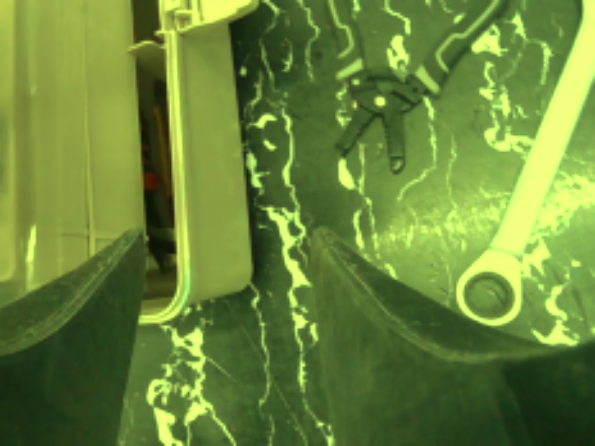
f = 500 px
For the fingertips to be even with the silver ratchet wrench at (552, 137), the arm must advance 5.0 inches.
